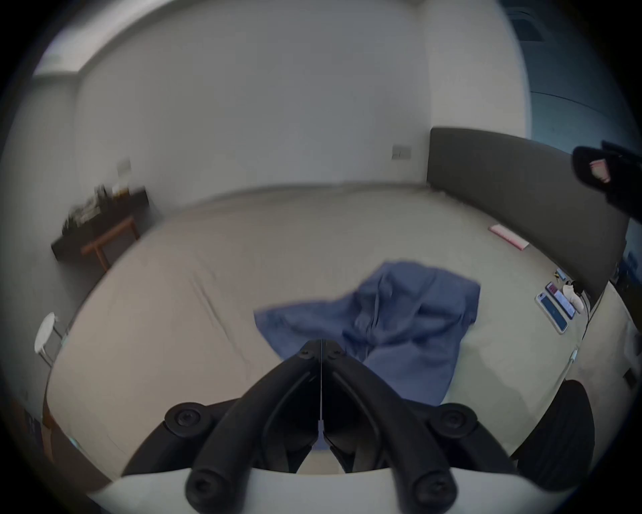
Prompt: What's the camera depth reading for the spot at (252, 102)?
1) 883 mm 2) 546 mm
Response: 1)

Prompt: Camera-to-spot at (281, 279) range?
1) 3031 mm 2) 412 mm 3) 1558 mm 4) 801 mm
Response: 2)

Prompt: Looking at this photo, what's the depth of the spot at (309, 125)?
1) 2296 mm 2) 1045 mm 3) 5045 mm 4) 475 mm
Response: 2)

